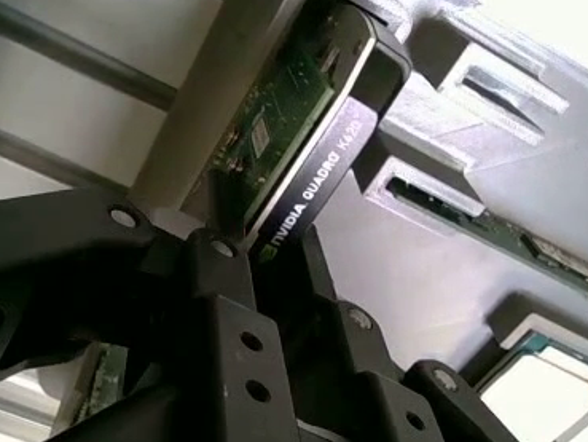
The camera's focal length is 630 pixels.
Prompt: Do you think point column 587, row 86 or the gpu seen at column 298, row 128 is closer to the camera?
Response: gpu seen at column 298, row 128

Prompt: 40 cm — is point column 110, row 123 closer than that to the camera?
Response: Yep

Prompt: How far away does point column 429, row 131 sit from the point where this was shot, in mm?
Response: 203

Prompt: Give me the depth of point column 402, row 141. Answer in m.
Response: 0.20

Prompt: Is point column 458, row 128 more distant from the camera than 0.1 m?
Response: Yep

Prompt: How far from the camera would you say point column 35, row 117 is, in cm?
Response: 20

